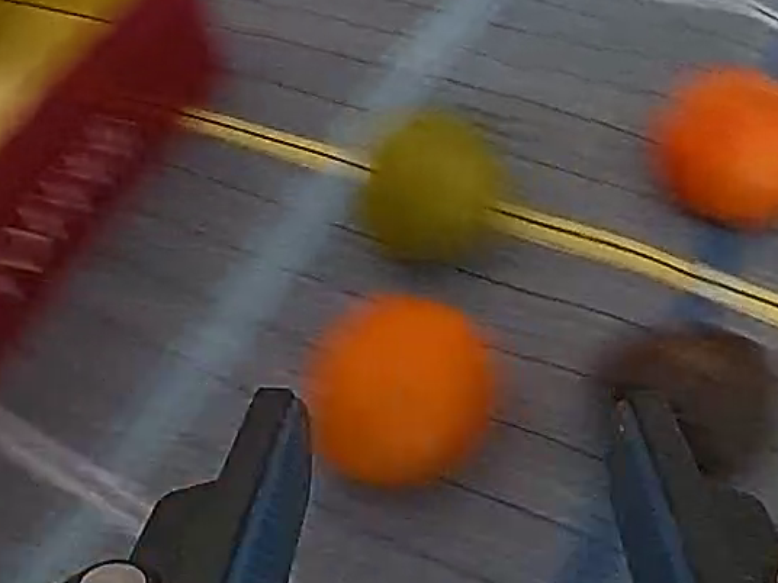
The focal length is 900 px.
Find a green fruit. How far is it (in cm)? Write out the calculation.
Position in the image: (434, 179)
Opposite edges: (404, 260), (462, 118)
Apparent size = √((462 − 404)² + (260 − 118)²) = 153 px
True size ≈ 3.6 cm
Depth = focal length × true size ÷ apparent size = 900 × 3.6 ÷ 153 = 21.2 cm
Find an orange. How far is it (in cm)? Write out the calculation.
Position in the image: (402, 376)
Opposite edges: (399, 295), (399, 485)
Apparent size = 485 − 295 = 190 px
True size ≈ 3.8 cm
Depth = focal length × true size ÷ apparent size = 900 × 3.8 ÷ 190 = 18.0 cm
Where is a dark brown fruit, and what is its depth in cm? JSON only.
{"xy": [717, 376], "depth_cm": 16.7}
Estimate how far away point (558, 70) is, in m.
0.263
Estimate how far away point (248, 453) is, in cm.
10.0
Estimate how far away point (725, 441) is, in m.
0.158
